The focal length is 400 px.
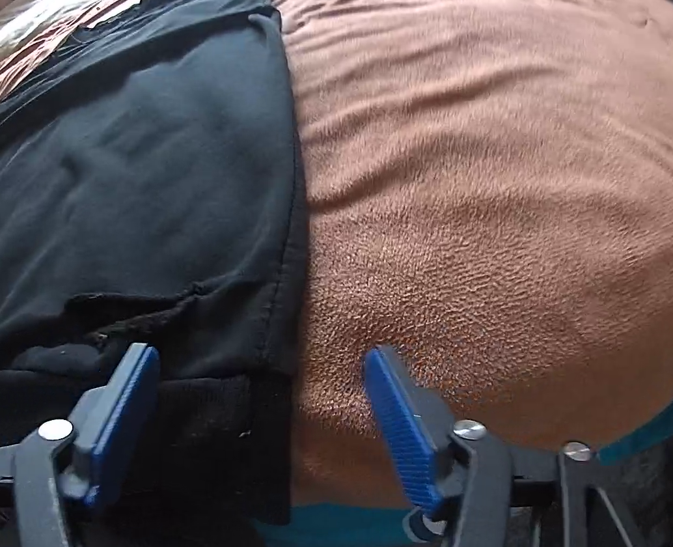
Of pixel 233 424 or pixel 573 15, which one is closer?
pixel 233 424

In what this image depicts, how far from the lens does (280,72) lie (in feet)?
0.886

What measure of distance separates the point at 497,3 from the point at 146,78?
1.124 ft

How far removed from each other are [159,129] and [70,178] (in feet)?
0.268

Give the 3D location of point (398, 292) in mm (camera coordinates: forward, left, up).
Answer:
(168, -26, -8)

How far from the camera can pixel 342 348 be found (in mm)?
159

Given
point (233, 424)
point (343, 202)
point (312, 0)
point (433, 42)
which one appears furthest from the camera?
point (312, 0)

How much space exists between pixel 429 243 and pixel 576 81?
0.168 metres

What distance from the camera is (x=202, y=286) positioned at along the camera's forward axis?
172mm

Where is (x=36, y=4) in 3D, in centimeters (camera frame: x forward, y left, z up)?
(90.2, 98.3, 93.7)

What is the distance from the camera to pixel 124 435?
3.04 inches

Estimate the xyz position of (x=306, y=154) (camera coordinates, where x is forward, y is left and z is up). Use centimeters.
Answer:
(22.1, 1.6, 6.5)

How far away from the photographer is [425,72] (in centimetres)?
24.5

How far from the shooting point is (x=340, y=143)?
0.221 meters

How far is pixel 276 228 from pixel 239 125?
96mm

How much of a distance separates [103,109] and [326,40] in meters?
0.218

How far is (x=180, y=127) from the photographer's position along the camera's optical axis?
0.847 feet

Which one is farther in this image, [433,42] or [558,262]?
[433,42]

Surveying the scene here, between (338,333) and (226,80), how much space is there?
224mm

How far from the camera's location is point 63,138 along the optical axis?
1.035 feet

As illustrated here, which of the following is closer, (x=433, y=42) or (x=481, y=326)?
(x=481, y=326)

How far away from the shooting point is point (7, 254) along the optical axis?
22.4 centimetres

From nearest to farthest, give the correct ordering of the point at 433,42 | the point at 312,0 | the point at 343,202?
the point at 343,202, the point at 433,42, the point at 312,0
